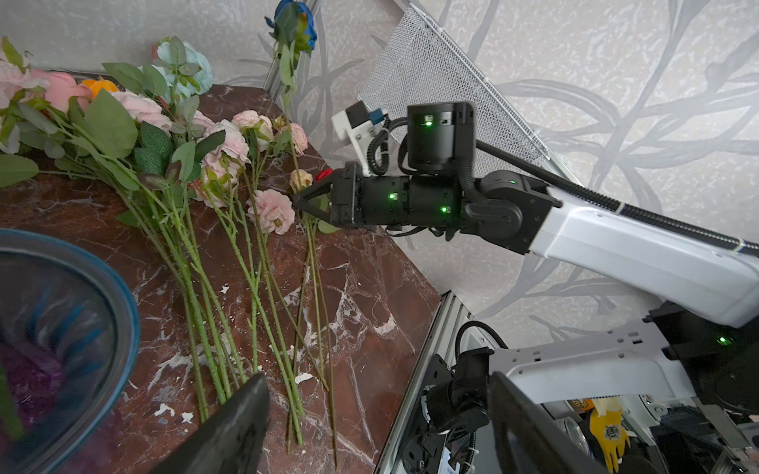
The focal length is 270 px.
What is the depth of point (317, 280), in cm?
47.7
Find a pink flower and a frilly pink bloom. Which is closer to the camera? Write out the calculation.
Pink flower: pixel (275, 211), depth ~ 44.7 cm
Frilly pink bloom: pixel (64, 87), depth ~ 31.2 cm
Depths: 31.2 < 44.7
Closer: frilly pink bloom
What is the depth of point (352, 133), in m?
0.328
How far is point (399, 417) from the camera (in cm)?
42.6
